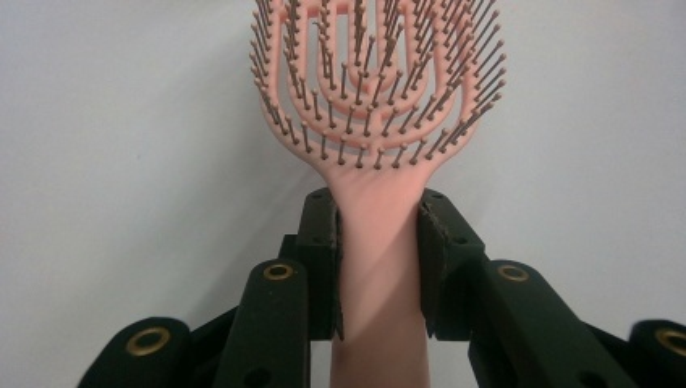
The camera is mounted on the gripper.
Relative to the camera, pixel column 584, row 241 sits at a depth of 15.9 centimetres.
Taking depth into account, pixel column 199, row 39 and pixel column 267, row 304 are 18.0 centimetres apart.
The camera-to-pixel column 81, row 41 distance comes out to 18.7 centimetres.
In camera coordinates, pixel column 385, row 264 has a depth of 8.7 centimetres.
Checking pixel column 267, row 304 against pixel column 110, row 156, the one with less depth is pixel column 267, row 304.
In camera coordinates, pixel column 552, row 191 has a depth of 16.8 centimetres.
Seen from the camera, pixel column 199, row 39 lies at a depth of 19.3 centimetres.
